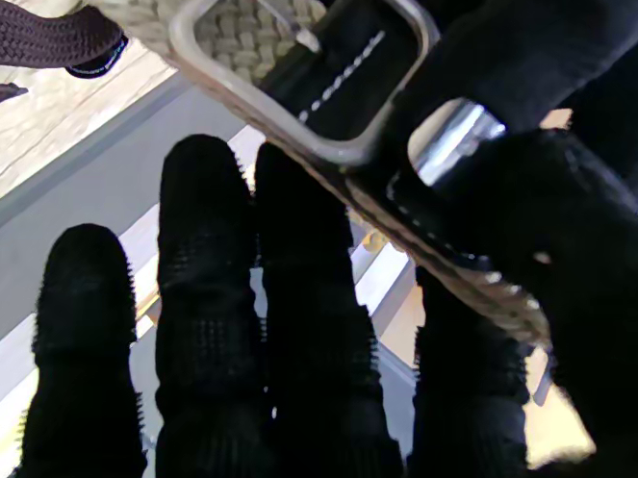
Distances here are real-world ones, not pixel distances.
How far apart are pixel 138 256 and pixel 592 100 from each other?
1.182ft

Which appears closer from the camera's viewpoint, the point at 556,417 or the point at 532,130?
the point at 532,130

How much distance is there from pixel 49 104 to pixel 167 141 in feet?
0.398

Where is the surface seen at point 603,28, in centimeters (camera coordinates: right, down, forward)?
(4.5, -3.3, 8.3)

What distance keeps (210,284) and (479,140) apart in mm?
55

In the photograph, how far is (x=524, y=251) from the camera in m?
0.075

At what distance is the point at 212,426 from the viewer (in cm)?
9.0

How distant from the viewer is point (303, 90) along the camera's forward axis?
0.096m

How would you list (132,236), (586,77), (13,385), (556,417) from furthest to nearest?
(556,417)
(132,236)
(13,385)
(586,77)

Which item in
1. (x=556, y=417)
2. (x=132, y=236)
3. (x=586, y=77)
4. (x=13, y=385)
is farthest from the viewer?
(x=556, y=417)

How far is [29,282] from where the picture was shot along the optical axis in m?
0.384

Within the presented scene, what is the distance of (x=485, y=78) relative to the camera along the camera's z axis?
0.085 metres

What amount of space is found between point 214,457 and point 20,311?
13.70 inches

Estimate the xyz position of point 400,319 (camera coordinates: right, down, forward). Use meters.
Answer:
(0.071, 0.070, 0.457)

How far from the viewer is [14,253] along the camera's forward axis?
0.391 m

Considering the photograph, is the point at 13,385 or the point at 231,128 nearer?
the point at 13,385

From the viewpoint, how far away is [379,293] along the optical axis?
1.516 ft

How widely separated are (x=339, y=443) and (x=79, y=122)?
1.301ft

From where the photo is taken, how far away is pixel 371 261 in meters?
0.474

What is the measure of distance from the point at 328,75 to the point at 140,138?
40.7cm

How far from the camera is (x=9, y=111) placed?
1.079 feet

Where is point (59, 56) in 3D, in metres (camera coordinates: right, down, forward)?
(-0.142, -0.100, 0.287)

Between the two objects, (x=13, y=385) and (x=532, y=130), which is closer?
(x=532, y=130)
